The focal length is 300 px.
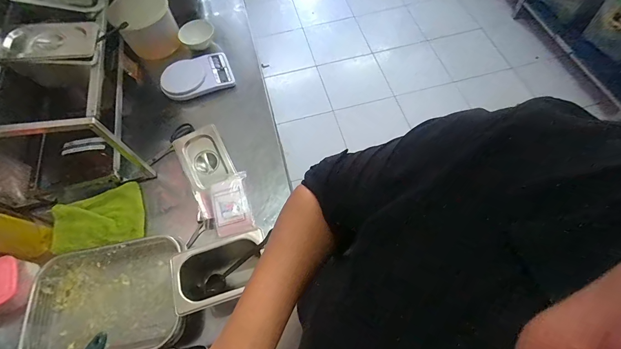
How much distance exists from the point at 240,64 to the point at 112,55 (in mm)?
443

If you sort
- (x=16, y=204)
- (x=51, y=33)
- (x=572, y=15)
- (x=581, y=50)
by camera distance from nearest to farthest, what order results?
(x=51, y=33), (x=16, y=204), (x=581, y=50), (x=572, y=15)

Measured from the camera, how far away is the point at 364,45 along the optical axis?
209.9cm

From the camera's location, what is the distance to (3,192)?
69.2 centimetres

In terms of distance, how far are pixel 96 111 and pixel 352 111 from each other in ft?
4.575

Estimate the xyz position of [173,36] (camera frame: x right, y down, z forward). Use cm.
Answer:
(-41.2, -41.6, 91.1)

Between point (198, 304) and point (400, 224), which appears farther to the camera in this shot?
point (198, 304)

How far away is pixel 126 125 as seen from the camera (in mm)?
834

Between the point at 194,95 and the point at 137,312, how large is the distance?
0.564m

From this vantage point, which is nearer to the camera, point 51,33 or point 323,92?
point 51,33

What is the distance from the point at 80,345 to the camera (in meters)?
0.578

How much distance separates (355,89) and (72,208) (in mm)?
1716

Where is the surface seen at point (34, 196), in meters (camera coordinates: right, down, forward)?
(-0.654, 0.053, 0.716)

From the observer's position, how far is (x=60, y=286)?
0.619 metres

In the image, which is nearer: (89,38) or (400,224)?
(400,224)

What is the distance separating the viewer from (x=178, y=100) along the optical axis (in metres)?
0.861

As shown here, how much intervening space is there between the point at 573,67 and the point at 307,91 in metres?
1.564

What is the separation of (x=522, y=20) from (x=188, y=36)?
1885 millimetres

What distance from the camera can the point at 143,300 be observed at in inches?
24.57

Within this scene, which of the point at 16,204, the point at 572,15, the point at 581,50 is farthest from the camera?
the point at 572,15

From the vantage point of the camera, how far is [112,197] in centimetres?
71.5

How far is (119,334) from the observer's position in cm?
59.0

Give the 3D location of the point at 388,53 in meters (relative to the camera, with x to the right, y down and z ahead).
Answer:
(0.536, -0.837, 2.083)
